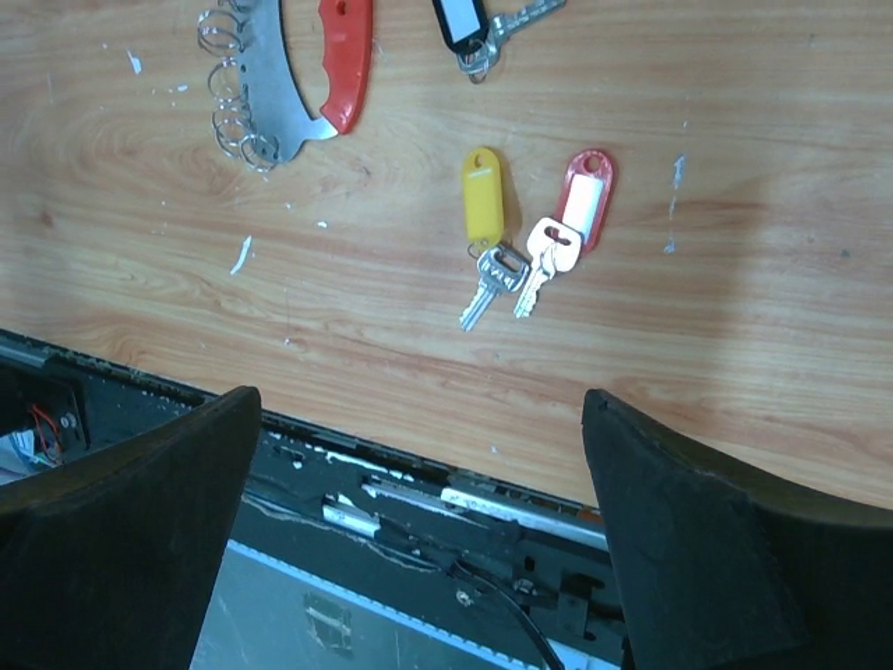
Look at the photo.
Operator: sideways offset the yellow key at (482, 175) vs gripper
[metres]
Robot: It's 0.025 m right.
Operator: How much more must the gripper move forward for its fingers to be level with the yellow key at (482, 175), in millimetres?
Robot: The yellow key at (482, 175) is 143 mm ahead.
